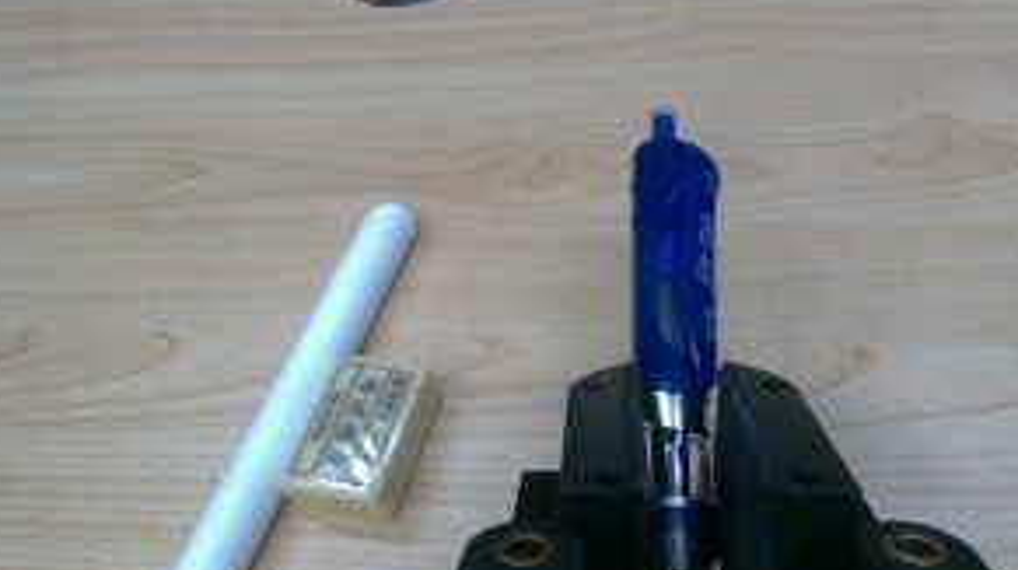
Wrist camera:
1. For a robot that picked up the blue pen near (673, 267), which way would it carry it to reach the small eraser, left or right in the frame?
a) right
b) left
b)
2. To get to the small eraser, what vertical direction in the photo does the blue pen near (673, 267) need to move in?
a) up
b) down
b)
3. On screen, must the blue pen near (673, 267) move down or up to reach the white pen near (236, 494)?
a) up
b) down
b)
4. Where the white pen near (236, 494) is the reference, is the blue pen near (673, 267) right or left of it in the photo?
a) right
b) left
a)
5. Is the small eraser wider than 9.8 millimetres across?
a) No
b) Yes
b)
